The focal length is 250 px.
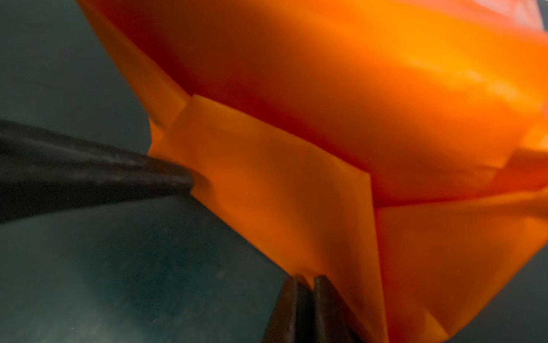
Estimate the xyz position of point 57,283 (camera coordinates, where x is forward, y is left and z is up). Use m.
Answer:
(0.105, 0.076, -0.037)

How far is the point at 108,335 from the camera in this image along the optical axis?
9.7cm

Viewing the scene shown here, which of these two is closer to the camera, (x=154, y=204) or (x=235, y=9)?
(x=235, y=9)

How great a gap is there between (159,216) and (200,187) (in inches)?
0.87

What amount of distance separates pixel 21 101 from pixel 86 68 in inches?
1.39

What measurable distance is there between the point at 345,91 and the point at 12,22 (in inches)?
9.63

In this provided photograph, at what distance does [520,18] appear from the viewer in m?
0.07

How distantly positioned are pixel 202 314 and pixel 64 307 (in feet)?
0.15

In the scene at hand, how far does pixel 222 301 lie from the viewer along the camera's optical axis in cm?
10.3

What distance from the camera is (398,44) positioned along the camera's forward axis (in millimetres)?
55

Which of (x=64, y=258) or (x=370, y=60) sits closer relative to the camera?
(x=370, y=60)

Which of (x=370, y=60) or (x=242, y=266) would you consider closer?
(x=370, y=60)

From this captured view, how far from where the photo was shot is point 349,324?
96 mm

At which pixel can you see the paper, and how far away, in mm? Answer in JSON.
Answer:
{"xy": [323, 64], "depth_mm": 62}

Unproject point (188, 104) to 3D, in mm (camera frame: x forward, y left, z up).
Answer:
(97, 31, 24)

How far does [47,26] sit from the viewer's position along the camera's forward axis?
0.19 m

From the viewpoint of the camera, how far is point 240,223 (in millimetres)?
112

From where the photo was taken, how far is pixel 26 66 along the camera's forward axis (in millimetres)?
165
